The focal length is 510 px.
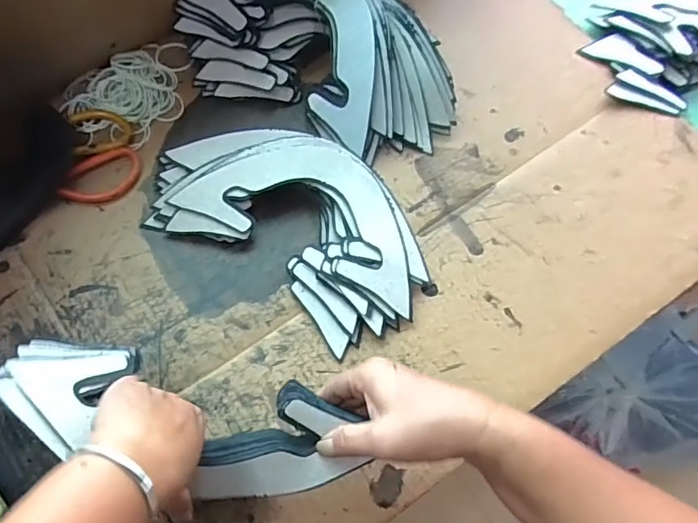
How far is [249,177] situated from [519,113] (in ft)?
1.05

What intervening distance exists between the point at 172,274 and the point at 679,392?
1149mm

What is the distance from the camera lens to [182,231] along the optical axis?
49.0 centimetres

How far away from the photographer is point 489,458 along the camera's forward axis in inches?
12.65

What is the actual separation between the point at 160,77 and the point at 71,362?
1.182 feet

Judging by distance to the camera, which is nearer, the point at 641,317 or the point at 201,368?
the point at 201,368

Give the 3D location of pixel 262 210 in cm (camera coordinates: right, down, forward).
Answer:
(-9.3, -5.2, 52.9)

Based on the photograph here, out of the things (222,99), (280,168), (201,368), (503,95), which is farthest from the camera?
(503,95)

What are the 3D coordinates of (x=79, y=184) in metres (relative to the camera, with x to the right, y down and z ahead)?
(-0.282, -0.081, 0.501)

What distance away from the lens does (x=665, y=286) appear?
550mm

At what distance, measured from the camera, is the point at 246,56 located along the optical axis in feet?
1.81

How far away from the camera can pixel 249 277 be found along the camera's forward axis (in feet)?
1.63

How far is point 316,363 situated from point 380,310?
80 mm

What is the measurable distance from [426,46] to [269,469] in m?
0.46

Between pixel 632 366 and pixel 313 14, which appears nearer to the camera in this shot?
pixel 313 14

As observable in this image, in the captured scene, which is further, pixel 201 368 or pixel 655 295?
pixel 655 295

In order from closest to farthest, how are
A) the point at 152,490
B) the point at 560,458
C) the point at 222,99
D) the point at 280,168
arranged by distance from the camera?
the point at 152,490, the point at 560,458, the point at 280,168, the point at 222,99

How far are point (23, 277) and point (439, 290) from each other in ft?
1.35

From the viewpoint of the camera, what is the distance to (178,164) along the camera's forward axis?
51.7 cm

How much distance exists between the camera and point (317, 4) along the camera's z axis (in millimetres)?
552

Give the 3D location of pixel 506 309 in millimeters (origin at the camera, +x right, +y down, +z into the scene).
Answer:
(149, 49, 522)

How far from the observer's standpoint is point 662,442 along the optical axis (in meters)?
1.19

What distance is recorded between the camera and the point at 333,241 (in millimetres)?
504
